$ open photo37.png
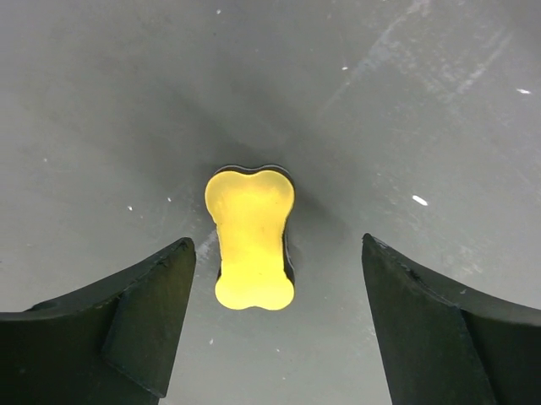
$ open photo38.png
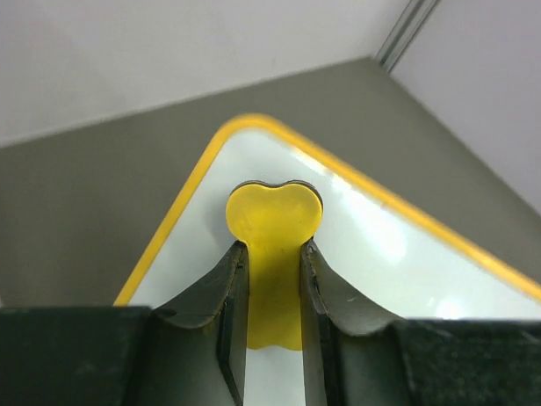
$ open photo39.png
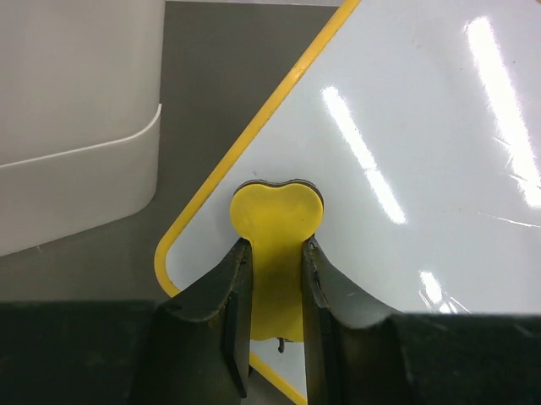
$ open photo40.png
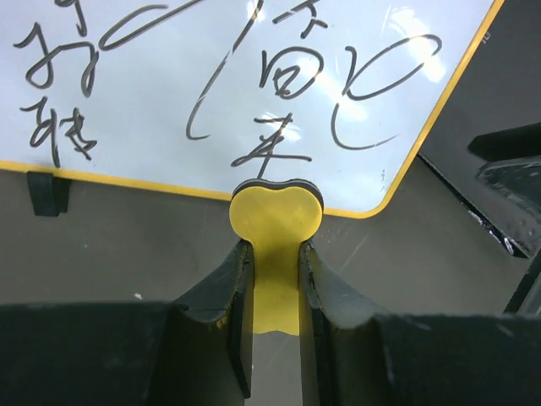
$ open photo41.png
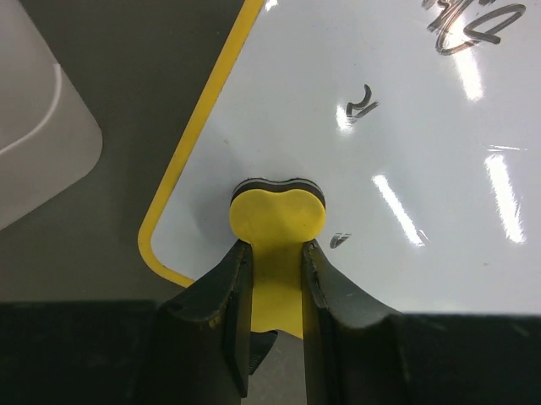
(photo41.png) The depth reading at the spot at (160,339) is 1.5 inches.
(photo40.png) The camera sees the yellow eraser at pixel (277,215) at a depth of 5.1 inches.
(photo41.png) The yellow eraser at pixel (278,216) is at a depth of 5.1 inches.
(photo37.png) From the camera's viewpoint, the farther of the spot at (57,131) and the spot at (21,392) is the spot at (57,131).
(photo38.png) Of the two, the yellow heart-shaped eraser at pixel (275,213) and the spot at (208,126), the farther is the spot at (208,126).
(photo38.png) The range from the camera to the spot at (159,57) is 12.5 inches.
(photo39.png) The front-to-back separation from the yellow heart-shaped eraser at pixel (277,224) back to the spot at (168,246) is 0.9 inches.
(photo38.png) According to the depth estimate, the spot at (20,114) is 10.9 inches from the camera.
